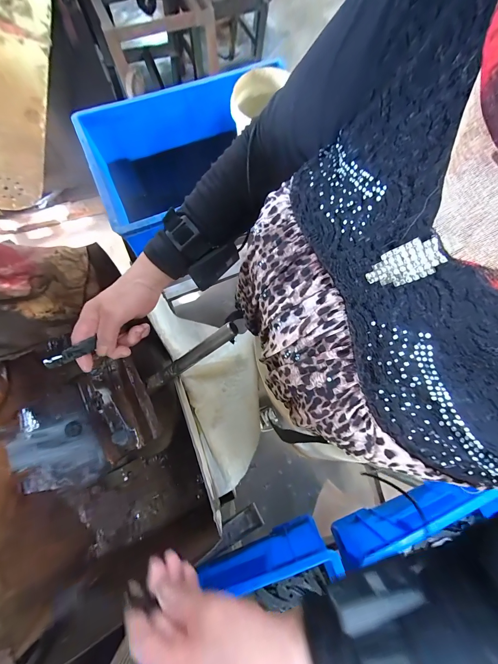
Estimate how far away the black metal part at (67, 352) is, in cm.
34.1
